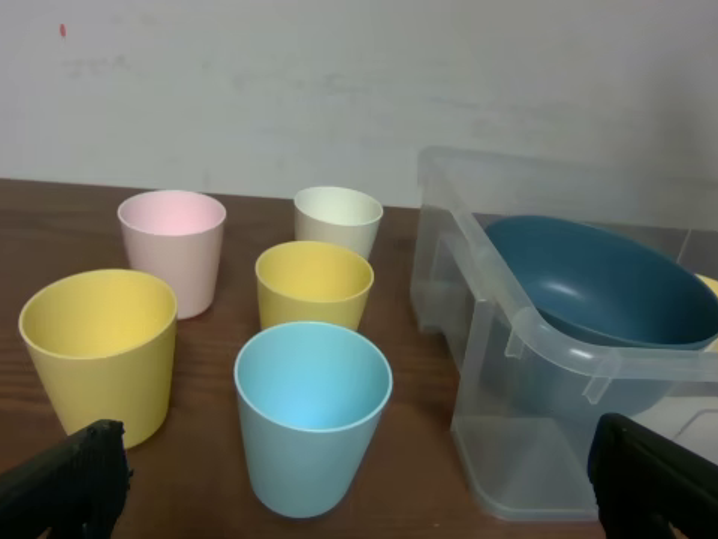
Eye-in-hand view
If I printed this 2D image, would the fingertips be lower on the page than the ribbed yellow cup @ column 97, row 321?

yes

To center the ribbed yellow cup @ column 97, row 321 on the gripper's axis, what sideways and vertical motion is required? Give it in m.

0.152 to the left and 0.084 down

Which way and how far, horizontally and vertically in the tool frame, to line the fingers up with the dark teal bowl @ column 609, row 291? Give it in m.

0.216 to the right and 0.120 down

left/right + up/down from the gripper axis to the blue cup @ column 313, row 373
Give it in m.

0.020 to the left and 0.102 down

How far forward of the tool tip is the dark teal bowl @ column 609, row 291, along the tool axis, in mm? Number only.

282

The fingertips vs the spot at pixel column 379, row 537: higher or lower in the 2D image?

higher

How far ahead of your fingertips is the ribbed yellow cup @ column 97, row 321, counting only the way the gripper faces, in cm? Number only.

17.8

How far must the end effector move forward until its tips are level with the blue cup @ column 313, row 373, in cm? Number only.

15.2

